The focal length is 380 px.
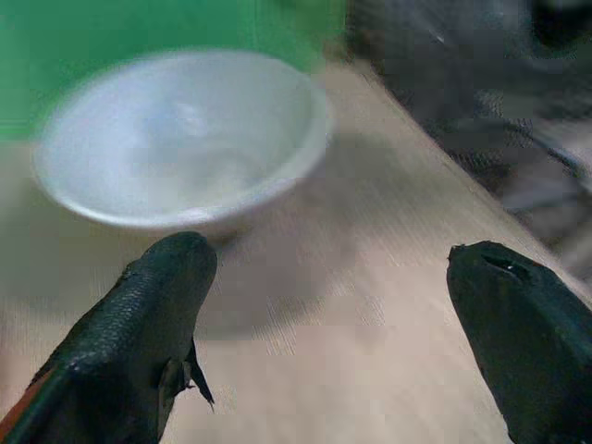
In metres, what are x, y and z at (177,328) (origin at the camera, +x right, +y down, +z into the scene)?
(-0.025, 0.022, 0.076)

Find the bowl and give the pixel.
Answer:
[180, 139]

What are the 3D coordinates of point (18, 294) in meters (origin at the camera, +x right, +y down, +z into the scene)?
(-0.160, 0.041, 0.214)

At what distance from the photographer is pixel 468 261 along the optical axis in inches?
3.48

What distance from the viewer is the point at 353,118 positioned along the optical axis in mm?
302

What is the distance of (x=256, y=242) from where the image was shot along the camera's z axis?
9.02 inches

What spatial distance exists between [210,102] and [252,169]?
61mm

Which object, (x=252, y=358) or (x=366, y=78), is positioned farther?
(x=366, y=78)

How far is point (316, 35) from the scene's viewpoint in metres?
0.330

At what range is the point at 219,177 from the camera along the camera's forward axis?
0.259 meters

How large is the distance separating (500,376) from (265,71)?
0.229m

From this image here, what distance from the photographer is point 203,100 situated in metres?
0.269

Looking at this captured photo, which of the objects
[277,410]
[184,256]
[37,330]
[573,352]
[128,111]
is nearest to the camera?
[573,352]

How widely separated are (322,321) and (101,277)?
0.130m

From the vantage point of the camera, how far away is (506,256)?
8.2 centimetres

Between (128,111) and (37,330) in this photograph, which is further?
(128,111)

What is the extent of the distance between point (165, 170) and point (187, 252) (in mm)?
193

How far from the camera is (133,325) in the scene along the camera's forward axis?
62mm
